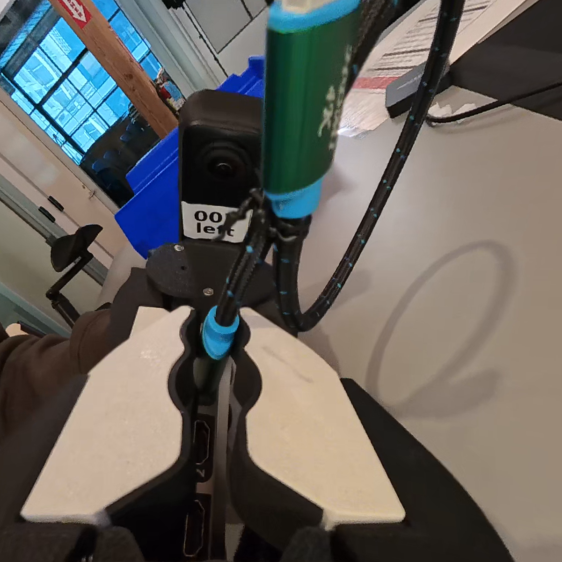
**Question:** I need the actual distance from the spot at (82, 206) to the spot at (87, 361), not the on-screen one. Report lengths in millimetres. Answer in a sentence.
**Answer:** The real-world distance between the spot at (82, 206) and the spot at (87, 361) is approximately 3946 mm.

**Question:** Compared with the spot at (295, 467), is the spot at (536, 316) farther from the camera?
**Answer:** yep

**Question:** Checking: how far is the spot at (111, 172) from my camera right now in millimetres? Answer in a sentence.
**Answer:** Judging by eye, the spot at (111, 172) is 4915 mm from the camera.

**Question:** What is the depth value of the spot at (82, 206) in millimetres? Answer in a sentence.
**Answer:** The range from the camera to the spot at (82, 206) is 3669 mm.

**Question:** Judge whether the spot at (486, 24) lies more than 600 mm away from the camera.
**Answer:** nope

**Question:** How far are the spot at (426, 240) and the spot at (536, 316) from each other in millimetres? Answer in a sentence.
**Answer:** The spot at (426, 240) and the spot at (536, 316) are 96 mm apart.

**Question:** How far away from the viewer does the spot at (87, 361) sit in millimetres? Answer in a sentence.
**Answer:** The camera is separated from the spot at (87, 361) by 293 mm.

